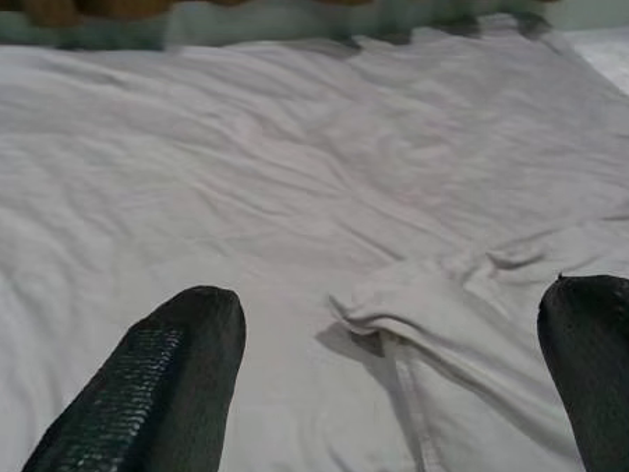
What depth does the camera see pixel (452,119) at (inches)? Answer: 33.7in
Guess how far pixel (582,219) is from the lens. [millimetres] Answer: 597mm
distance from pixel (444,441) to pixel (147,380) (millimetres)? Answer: 367mm
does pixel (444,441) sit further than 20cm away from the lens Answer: Yes
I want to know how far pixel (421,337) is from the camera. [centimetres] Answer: 43.1cm
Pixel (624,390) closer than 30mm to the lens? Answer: No
